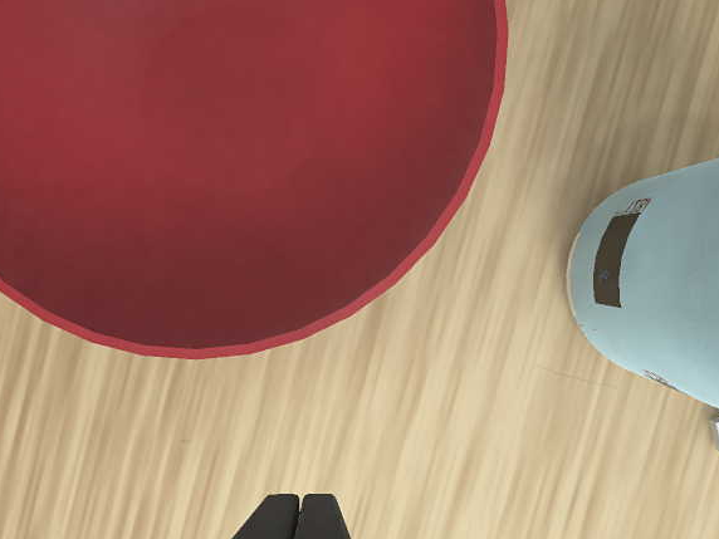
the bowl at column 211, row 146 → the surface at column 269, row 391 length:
9.6 cm.
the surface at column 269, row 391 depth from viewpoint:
21.1 cm.
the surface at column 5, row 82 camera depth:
18.3 cm.
